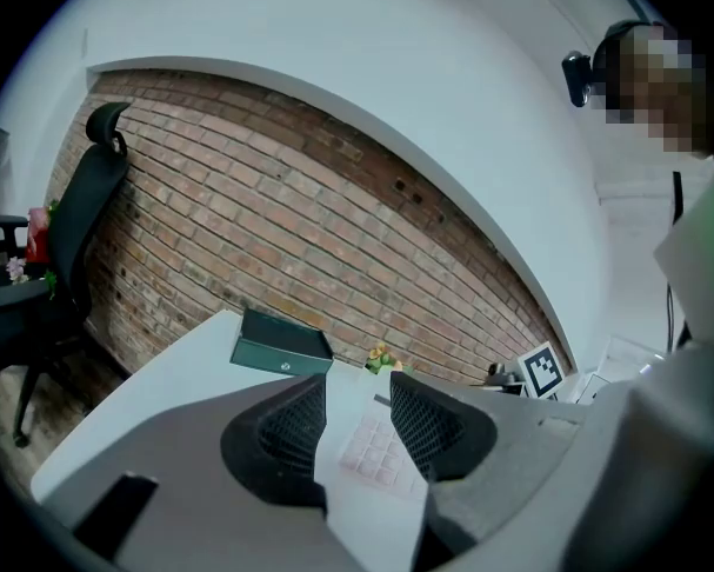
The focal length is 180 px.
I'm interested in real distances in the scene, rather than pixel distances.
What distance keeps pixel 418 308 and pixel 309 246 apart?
0.452 m

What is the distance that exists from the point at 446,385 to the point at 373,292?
1.760 ft

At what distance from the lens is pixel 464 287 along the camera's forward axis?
0.682m

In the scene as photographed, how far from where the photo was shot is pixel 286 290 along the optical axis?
0.551 meters

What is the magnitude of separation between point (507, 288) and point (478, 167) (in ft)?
2.059

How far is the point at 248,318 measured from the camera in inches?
16.53

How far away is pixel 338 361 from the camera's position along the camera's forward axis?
60.7cm

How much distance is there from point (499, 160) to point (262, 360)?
0.957m

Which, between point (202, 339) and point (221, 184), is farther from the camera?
point (221, 184)

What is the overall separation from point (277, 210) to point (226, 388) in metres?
0.490

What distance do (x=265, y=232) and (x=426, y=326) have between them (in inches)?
26.66

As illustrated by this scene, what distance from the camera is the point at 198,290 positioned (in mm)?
492

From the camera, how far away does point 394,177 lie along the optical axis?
54.3 cm

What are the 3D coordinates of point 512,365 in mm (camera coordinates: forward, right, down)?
(182, 209, 109)

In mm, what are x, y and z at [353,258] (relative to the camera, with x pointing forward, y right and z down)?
(573, -12, -90)

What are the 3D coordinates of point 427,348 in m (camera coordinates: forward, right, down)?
(0.703, 0.299, 0.270)

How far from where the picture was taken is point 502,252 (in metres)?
0.620

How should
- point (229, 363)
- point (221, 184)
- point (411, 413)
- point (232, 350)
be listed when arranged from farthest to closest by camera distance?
point (221, 184)
point (232, 350)
point (229, 363)
point (411, 413)

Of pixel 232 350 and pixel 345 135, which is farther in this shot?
pixel 345 135

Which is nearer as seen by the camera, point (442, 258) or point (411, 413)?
point (411, 413)

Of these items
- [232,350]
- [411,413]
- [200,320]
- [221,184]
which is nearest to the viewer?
[411,413]

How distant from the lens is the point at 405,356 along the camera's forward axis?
27.05 inches

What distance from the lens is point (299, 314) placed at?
1.882 ft
